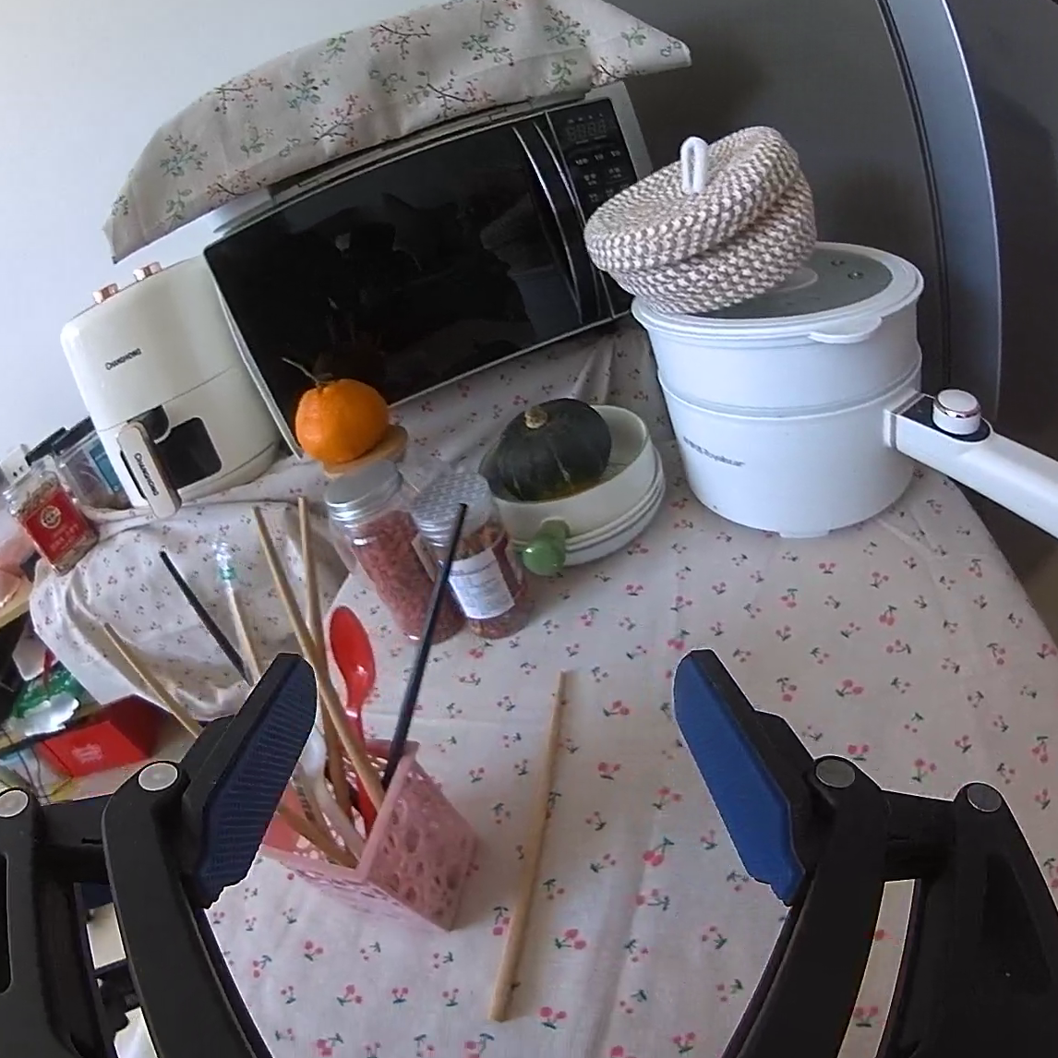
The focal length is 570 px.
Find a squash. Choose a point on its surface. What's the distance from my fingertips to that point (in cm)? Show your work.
Where the fingertips would meet: at (502, 667), depth ≈ 12.9 cm
Squash: at (552, 450), depth ≈ 44.6 cm
Ahead = object depth - fingertip depth = 44.6 - 12.9 = 31.7 cm
Right of the fingertips ≈ 4.2 cm
Down from the fingertips ≈ -8.4 cm
Total distance = √(ahead² + right² + down²) = √(31.7² + 4.2² + (-8.4)²) = 33.1 cm
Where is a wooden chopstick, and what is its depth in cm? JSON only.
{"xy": [552, 738], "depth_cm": 34.0}
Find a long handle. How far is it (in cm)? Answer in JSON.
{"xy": [983, 458], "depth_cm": 25.2}
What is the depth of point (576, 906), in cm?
24.4
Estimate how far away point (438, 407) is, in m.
0.63
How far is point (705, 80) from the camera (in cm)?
52.6
